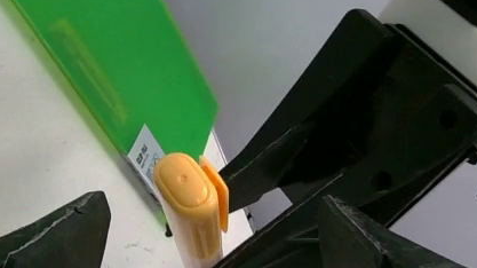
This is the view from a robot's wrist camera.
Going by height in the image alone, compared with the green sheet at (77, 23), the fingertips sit lower.
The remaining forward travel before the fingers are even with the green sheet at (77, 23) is 0.245 meters.
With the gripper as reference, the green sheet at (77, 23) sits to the left.
